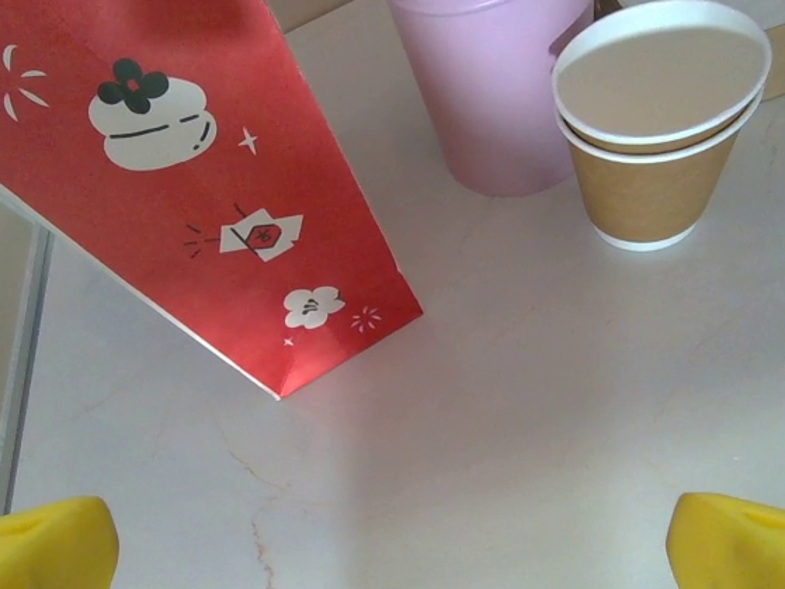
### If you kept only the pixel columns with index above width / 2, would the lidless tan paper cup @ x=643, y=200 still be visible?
Yes.

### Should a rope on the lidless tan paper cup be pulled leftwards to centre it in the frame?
Yes.

